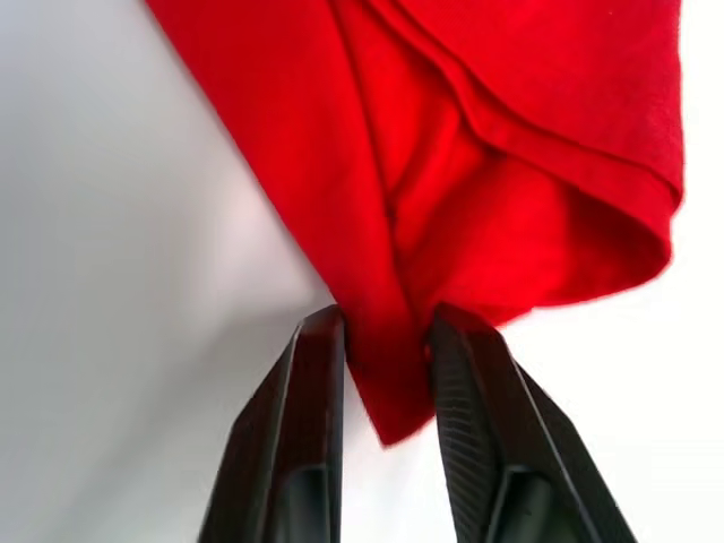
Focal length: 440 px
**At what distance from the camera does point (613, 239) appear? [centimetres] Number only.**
10.3

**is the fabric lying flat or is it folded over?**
it's folded over on itself in loose layers.

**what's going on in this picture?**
a dark two-fingered gripper has its fingers on either side of the corner of a red cloth, against a plain white background.

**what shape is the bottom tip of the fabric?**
it narrows down to a pointed corner.

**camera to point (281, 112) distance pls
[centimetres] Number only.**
8.9

